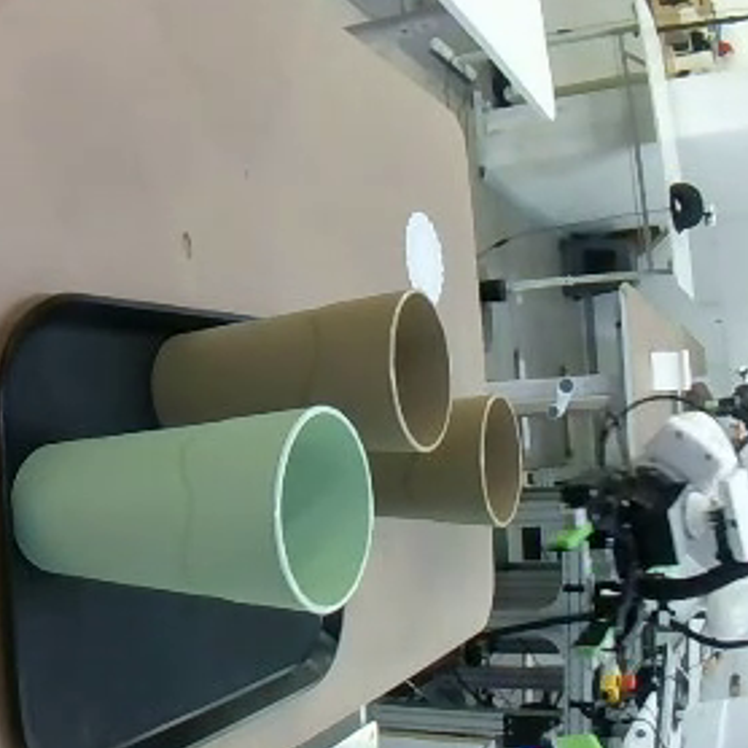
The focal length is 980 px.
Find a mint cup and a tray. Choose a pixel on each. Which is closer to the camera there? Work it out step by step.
Mint cup: pixel (246, 509), depth: about 37.8 cm
Tray: pixel (127, 676), depth: about 53.2 cm
Comparison: 37.8 < 53.2
Closer: mint cup
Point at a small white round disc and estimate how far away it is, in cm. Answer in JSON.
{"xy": [426, 265], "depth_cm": 95.7}
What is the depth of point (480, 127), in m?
4.058
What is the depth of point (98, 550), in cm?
43.3
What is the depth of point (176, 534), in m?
0.402
